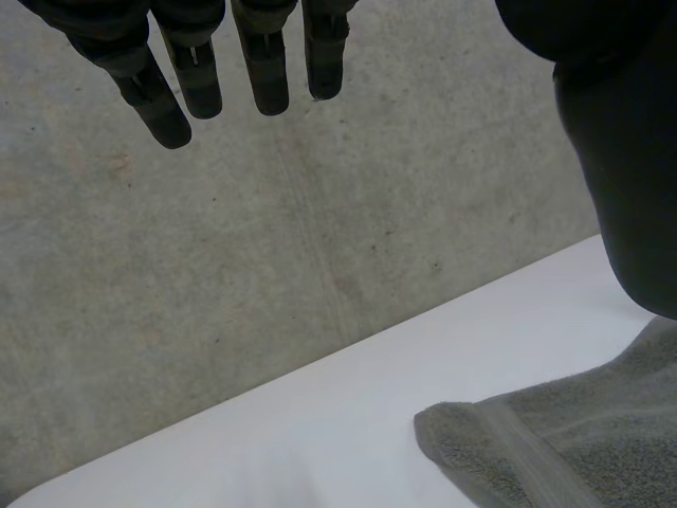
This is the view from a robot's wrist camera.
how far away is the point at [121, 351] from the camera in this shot 63.0 centimeters
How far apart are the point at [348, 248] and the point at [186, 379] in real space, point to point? 34.5 centimeters
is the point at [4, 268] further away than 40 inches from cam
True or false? false
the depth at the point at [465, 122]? 79.9 centimeters
